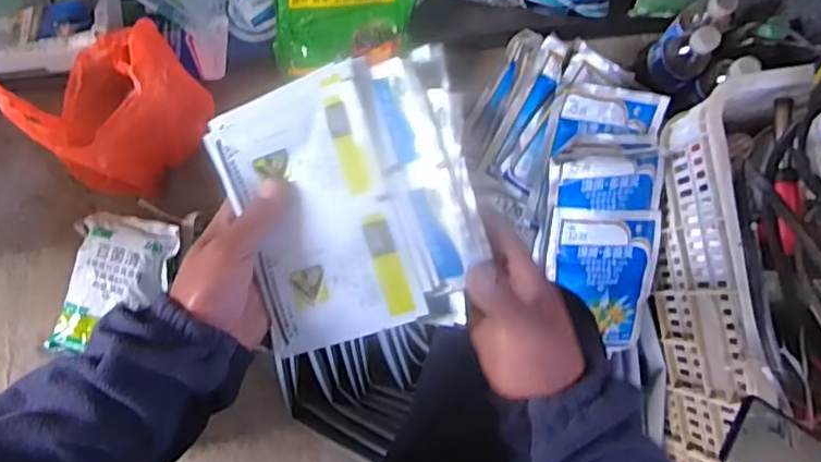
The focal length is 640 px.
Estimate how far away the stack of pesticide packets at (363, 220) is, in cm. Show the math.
Edges: (315, 69), (378, 333)
Physical size ≈ 19.5 cm
Apparent size = √((378 - 315)² + (333 - 69)²) = 271 px
Depth = focal length · physical size / apparent size = 640 · 19.5 / 271 = 46.1 cm
